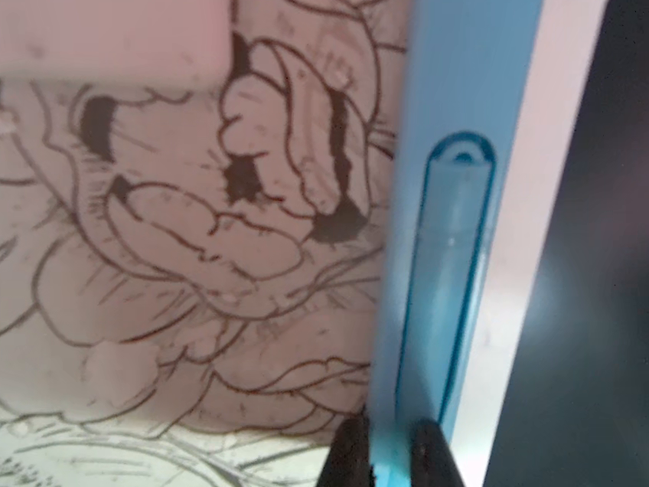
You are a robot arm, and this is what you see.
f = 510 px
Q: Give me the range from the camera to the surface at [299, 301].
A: The depth is 8.6 centimeters.
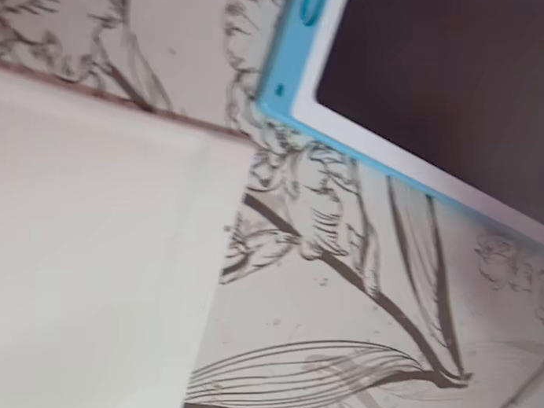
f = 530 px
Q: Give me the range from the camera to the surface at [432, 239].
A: The depth is 31.7 centimeters.
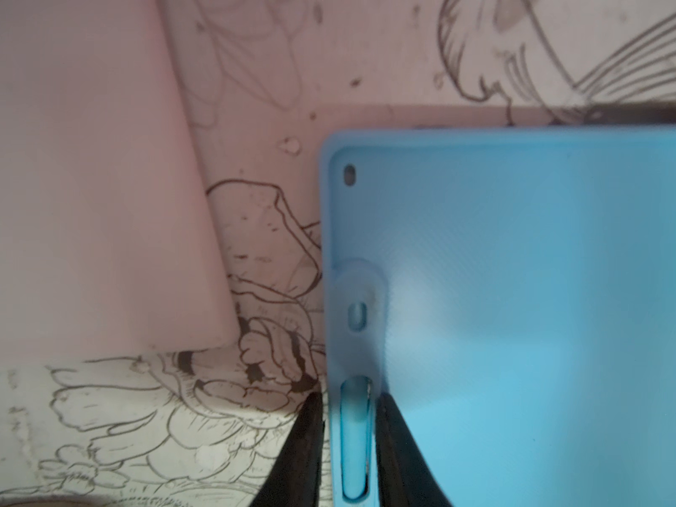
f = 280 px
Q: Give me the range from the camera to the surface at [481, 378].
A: The depth is 9.2 centimeters.
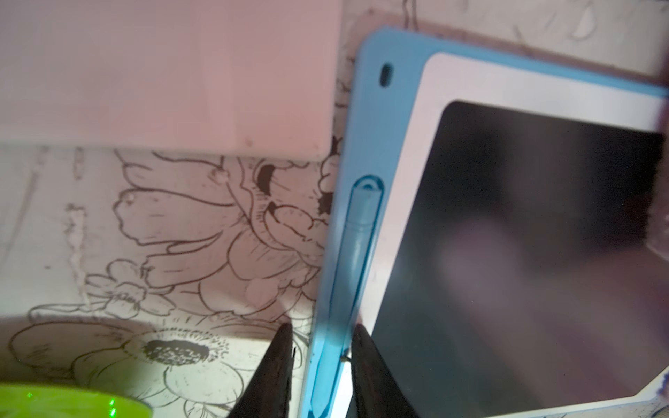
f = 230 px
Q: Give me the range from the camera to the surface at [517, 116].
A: The depth is 6.6 centimeters.
